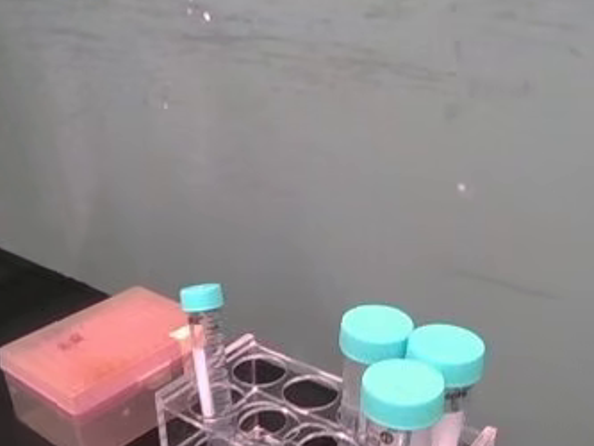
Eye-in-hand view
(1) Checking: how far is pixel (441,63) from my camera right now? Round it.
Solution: Pixel (441,63) sits about 67 centimetres away.
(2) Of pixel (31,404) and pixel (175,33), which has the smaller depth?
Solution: Pixel (31,404) is nearer.
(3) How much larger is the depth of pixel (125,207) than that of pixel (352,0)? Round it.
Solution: 33 centimetres behind.
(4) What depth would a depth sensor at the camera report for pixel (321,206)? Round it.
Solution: Maybe 81 centimetres.
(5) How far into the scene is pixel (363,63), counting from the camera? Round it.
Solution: That's 72 centimetres.
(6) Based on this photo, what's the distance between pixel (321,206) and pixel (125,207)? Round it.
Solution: Straight line: 36 centimetres.
